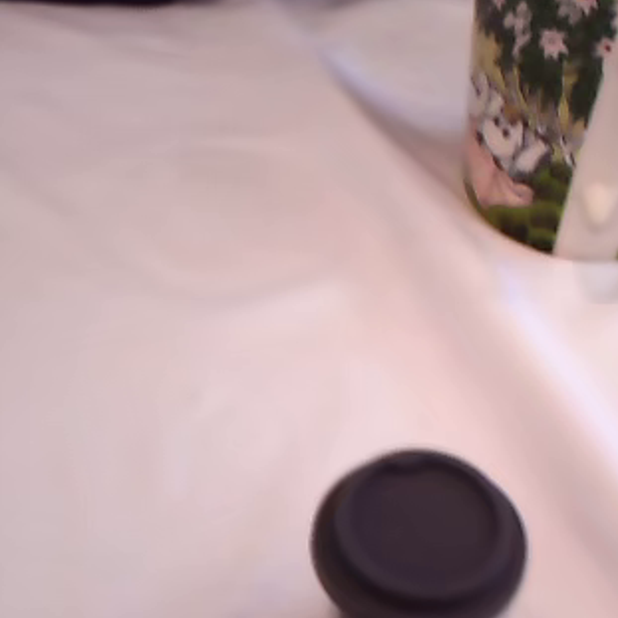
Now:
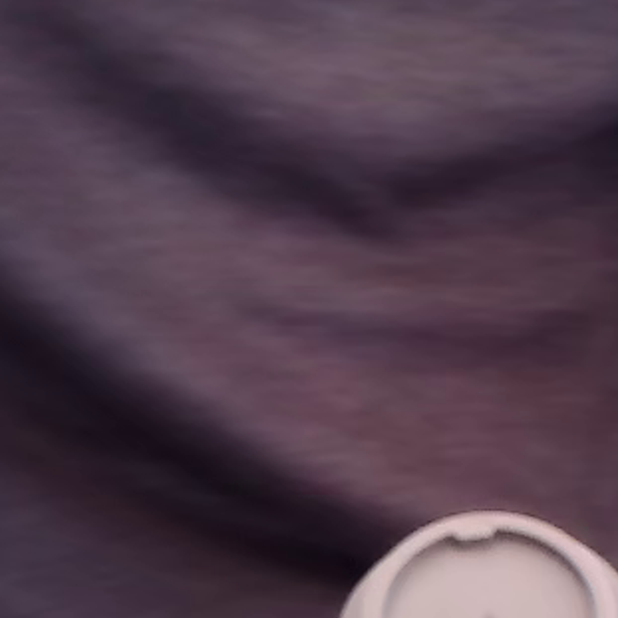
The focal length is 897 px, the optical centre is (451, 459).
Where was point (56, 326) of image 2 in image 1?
out of view
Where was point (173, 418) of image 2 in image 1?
out of view
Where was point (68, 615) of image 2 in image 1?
out of view
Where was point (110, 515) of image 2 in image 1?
out of view
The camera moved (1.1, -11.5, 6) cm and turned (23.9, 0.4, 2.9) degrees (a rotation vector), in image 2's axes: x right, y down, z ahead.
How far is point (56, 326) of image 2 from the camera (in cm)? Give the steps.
Match in image 1: out of view, so can't triangulate
Depth by eye: about 28.9 cm
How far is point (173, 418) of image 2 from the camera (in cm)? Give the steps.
Match in image 1: out of view, so can't triangulate
Depth by eye: about 31.4 cm
